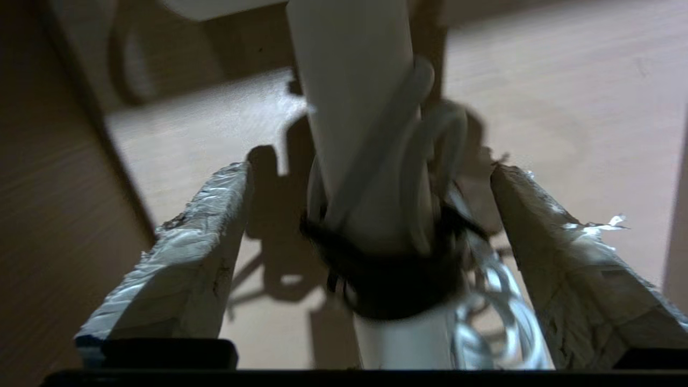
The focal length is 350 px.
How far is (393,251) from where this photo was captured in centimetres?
10.8

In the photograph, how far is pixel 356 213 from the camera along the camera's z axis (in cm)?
10.8

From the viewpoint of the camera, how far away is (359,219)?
0.355ft
